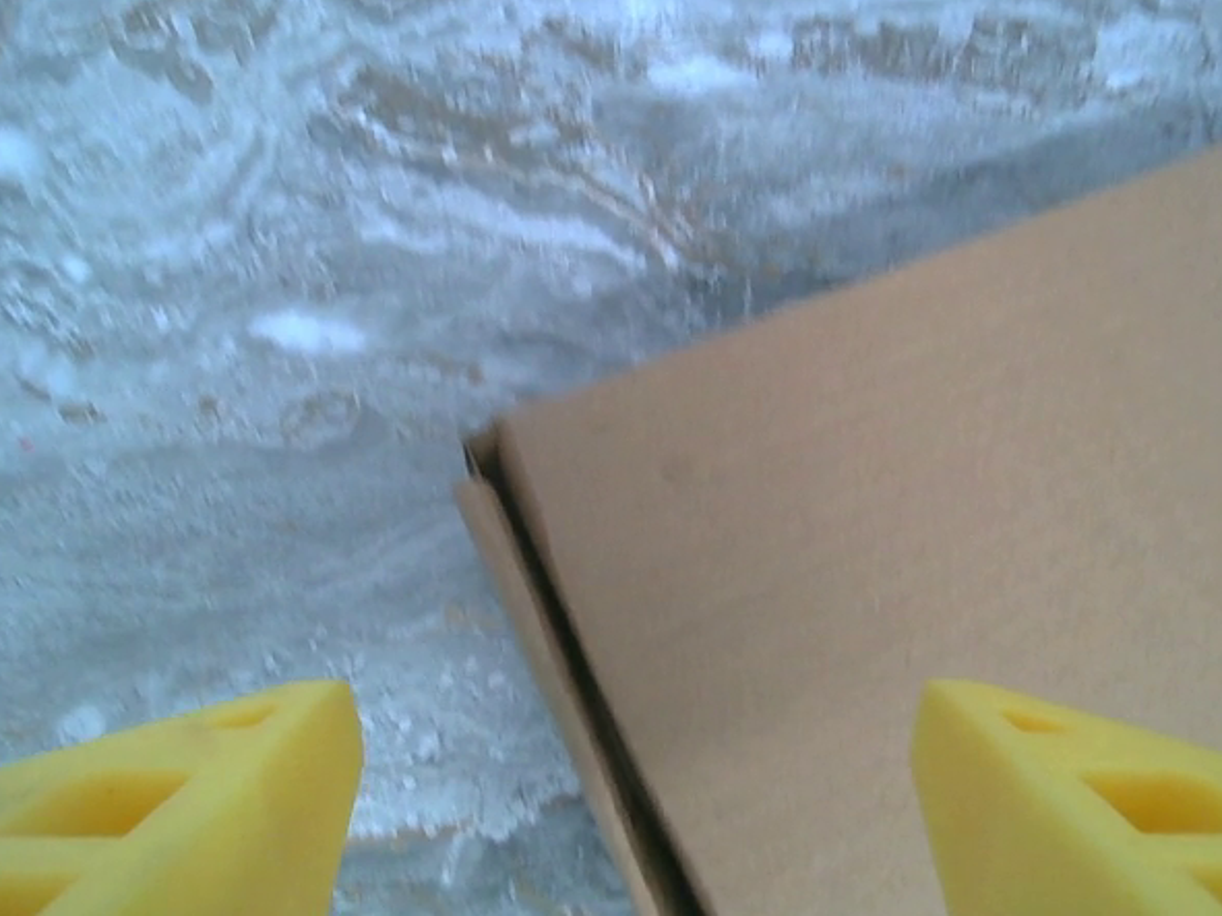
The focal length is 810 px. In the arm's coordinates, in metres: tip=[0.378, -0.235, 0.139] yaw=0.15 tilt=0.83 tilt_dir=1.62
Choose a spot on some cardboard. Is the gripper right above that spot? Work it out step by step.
Cardboard: pixel (983, 462)
Where the gripper would land: (597, 734)
Error right in the picture ~ 0.084 m
Error up in the picture ~ 0.057 m
Picture right, in the arm's axes = (cos(yaw), sin(yaw)) = (cos(0.15), sin(0.15)) = (0.989, 0.149)
Picture up, in the arm's axes = (-sin(yaw), cos(yaw)) = (-0.149, 0.989)
Move = error right * picture right + error up * picture up = 0.084 * (0.989, 0.149) + 0.057 * (-0.149, 0.989) = (0.075, 0.069) m
Goal = tip + move = (0.378, -0.235) + (0.075, 0.069) = (0.453, -0.166) m
Length of the move = sqrt(0.075**2 + 0.069**2) = 0.102 m
Lined up (within 0.02 m)? 0.102 >= 0.02, so no
